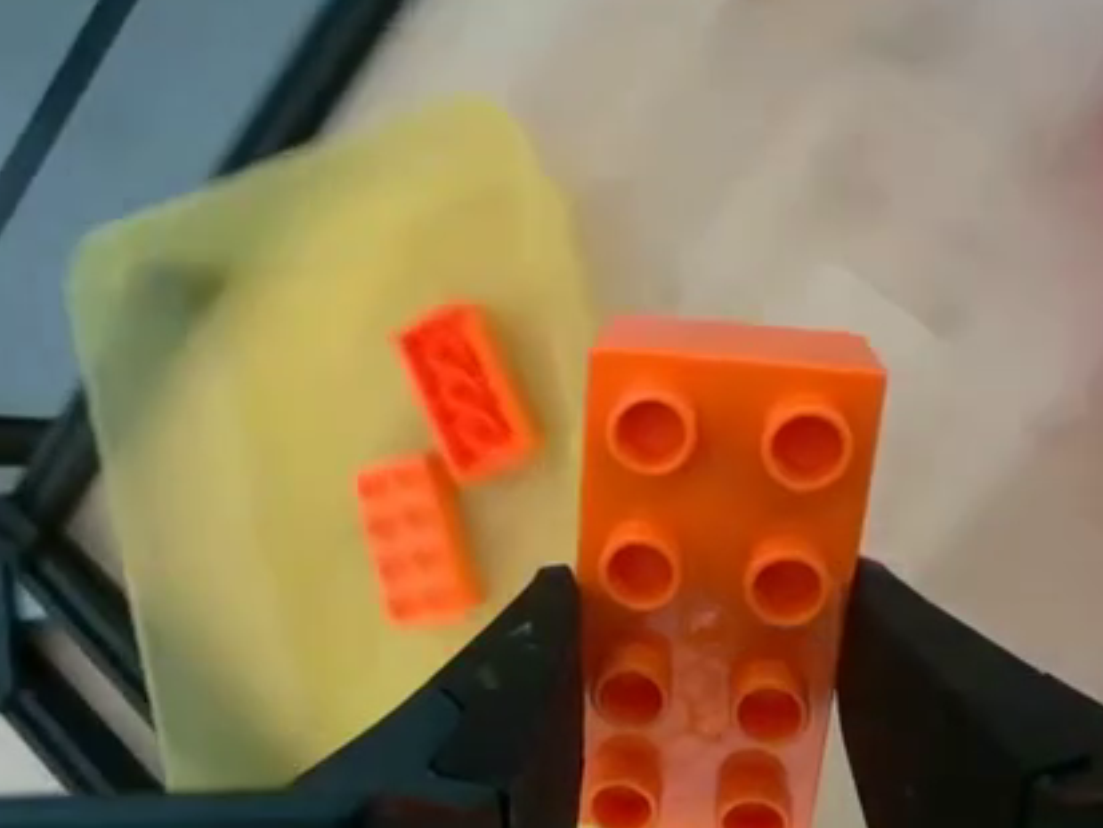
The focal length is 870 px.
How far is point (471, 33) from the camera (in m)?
0.349
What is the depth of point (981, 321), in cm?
29.5
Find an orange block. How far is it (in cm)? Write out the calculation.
Pixel: (717, 578)
Opposite edges: (576, 574), (845, 596)
Size in the image = sqrt((845 - 576)^2 + (596 - 574)^2) = 270 px
Actual size: about 3.0 cm
Depth = focal length * actual size / size in the image = 870 * 3.0 / 270 = 9.7 cm
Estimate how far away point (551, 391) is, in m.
0.340
